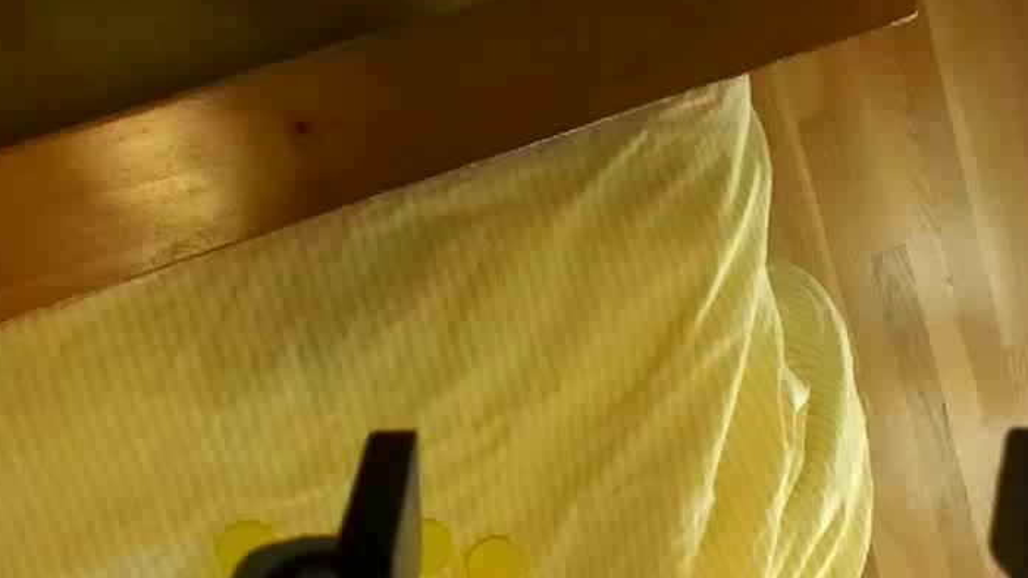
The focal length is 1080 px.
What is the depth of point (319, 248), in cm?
57.2
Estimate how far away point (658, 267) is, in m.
0.61
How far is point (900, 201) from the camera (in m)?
1.54
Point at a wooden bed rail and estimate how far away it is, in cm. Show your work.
Location: (228, 163)
Endpoints: (202, 92), (250, 236)
Size in the image = √((250 − 202)² + (236 − 92)²) = 152 px
Actual size ≈ 6.9 cm
Depth = focal length × actual size / size in the image = 1080 × 6.9 / 152 = 49.0 cm
